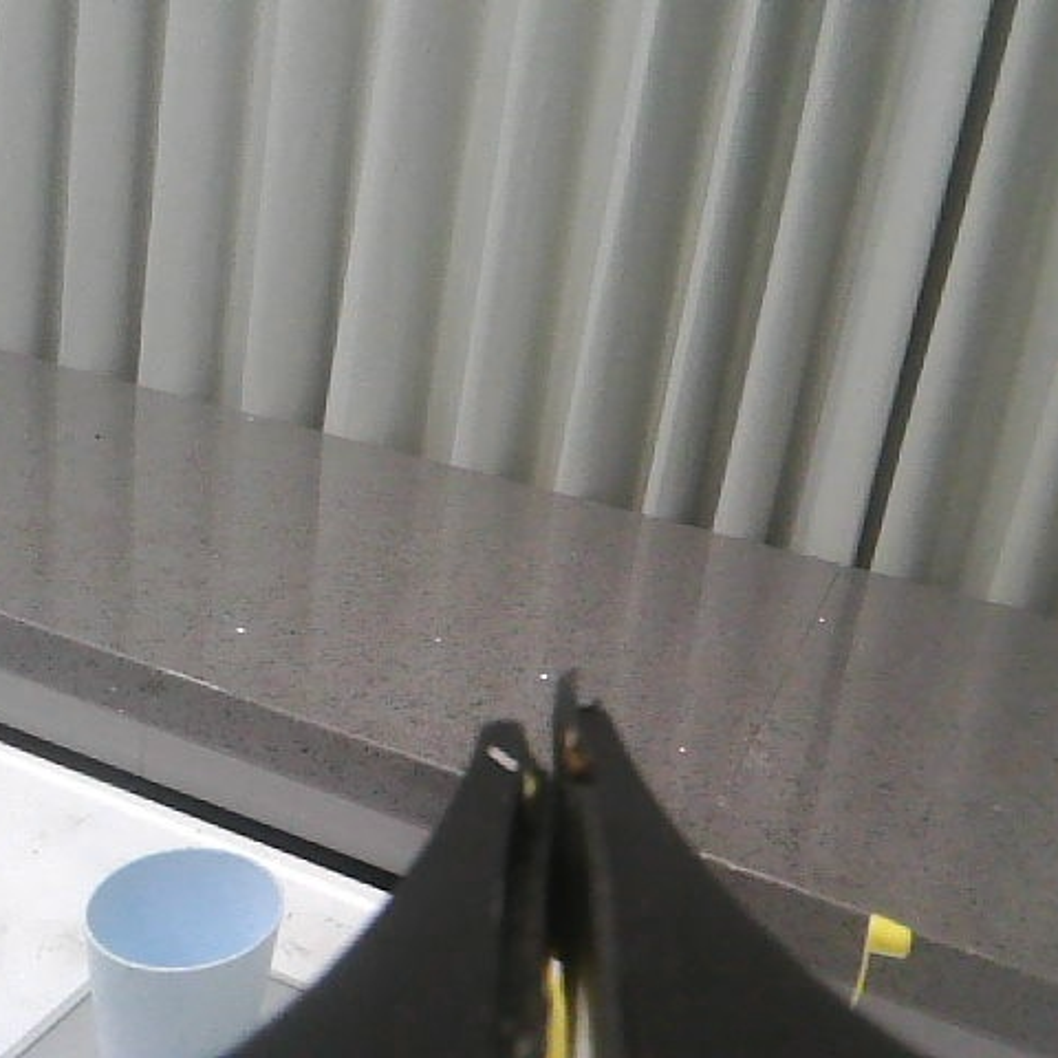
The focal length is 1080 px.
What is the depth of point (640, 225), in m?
1.166
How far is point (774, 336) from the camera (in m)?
1.130
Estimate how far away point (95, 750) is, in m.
0.730
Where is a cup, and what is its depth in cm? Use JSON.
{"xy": [186, 920], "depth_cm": 45.7}
